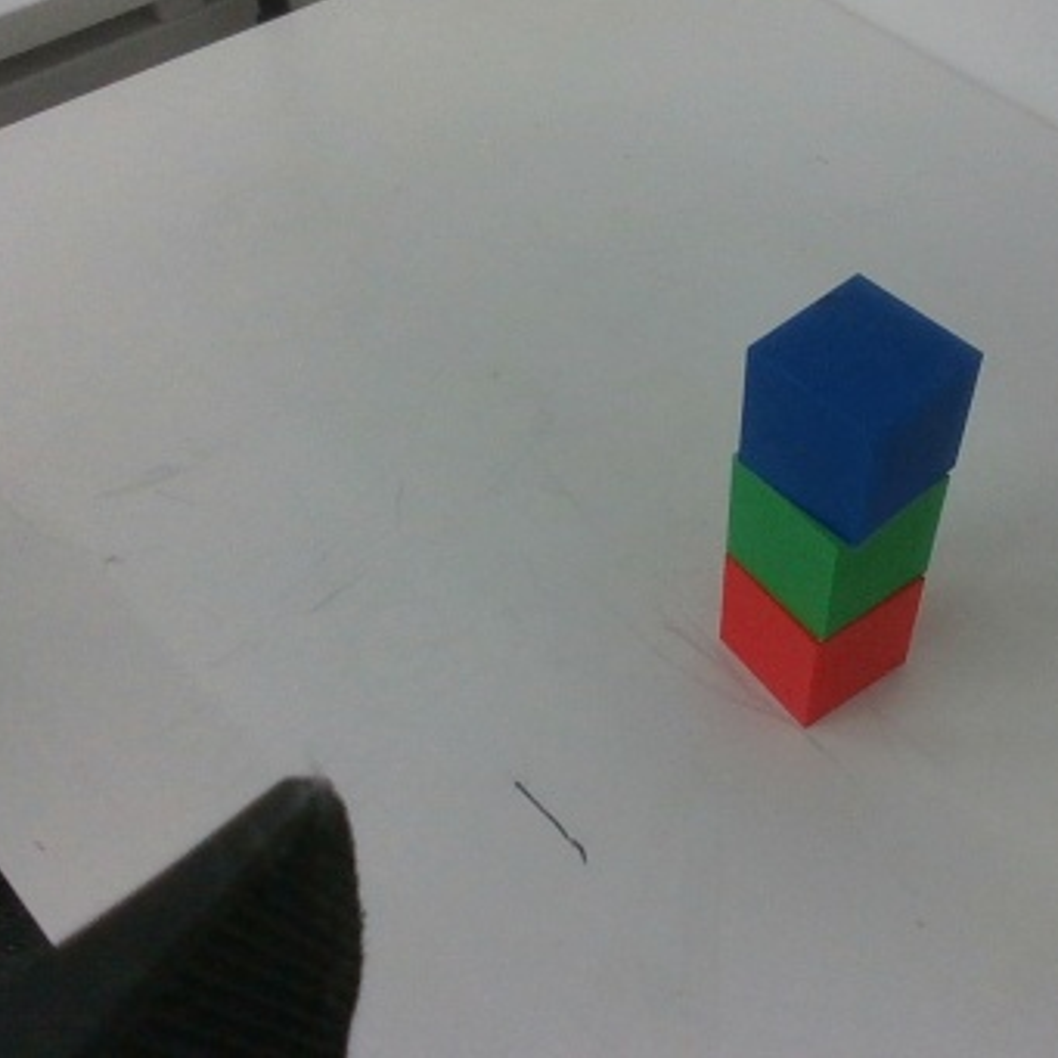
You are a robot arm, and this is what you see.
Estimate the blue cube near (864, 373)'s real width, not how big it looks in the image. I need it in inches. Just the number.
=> 2.8
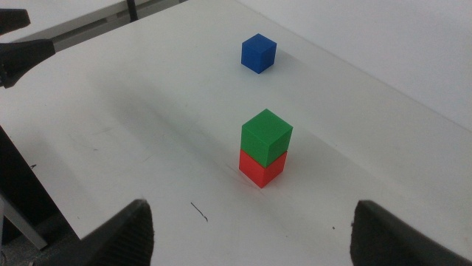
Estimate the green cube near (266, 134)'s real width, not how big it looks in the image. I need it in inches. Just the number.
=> 2.7
